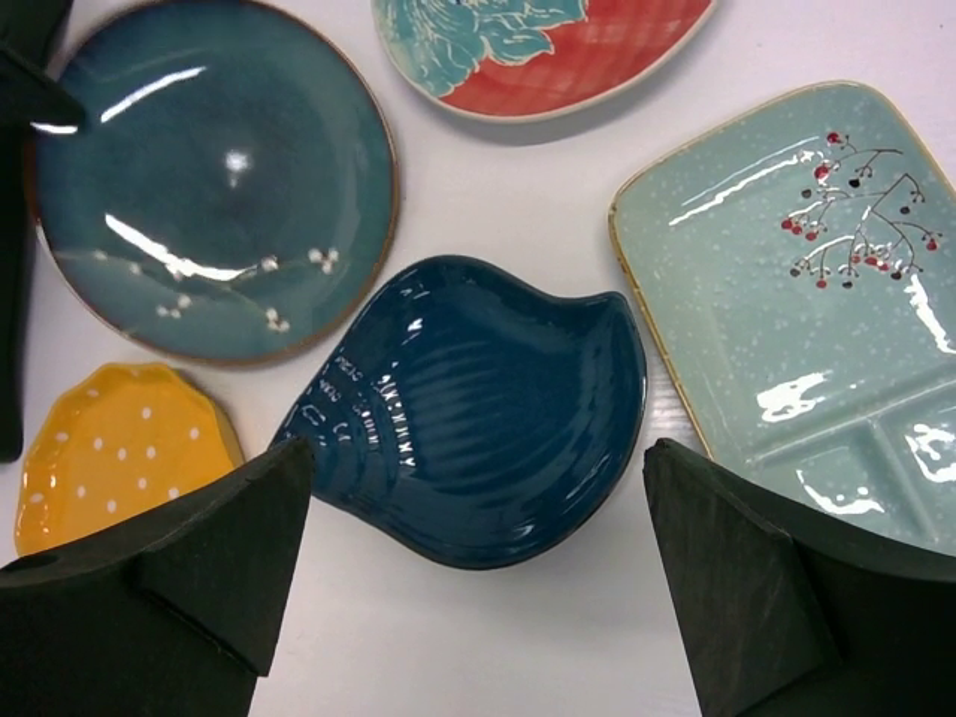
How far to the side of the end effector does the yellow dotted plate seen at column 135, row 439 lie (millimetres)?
left by 238 millimetres
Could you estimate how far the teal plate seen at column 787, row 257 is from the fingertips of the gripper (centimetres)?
20.6 centimetres
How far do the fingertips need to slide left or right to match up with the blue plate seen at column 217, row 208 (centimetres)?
left by 17.2 centimetres
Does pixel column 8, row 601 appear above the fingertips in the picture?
no
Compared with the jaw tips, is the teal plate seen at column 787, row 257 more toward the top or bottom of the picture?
top
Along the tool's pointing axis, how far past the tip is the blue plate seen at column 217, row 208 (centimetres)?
24.8 centimetres
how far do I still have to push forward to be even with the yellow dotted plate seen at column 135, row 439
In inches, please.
5.7 inches
